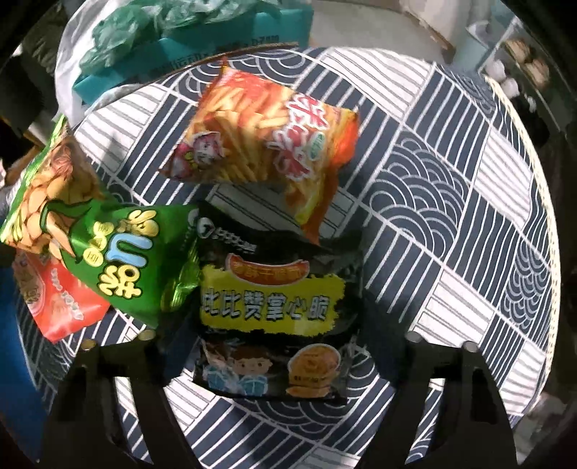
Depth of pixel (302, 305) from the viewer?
8.9 cm
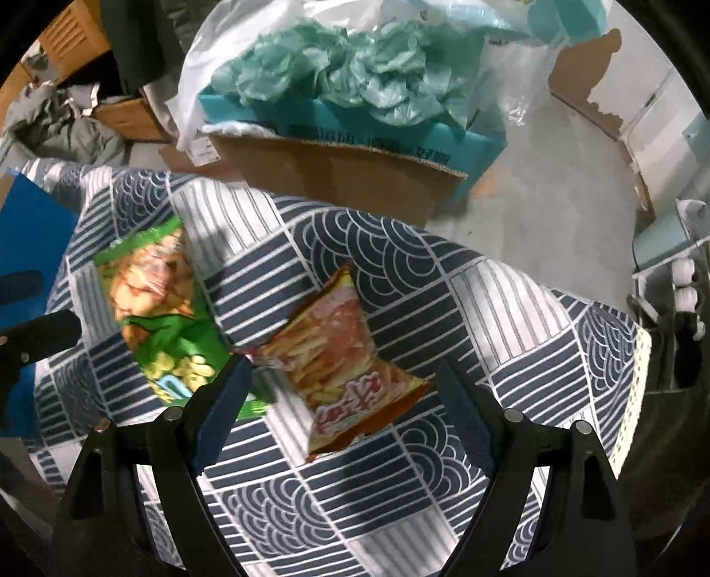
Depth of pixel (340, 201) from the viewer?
39.6 cm
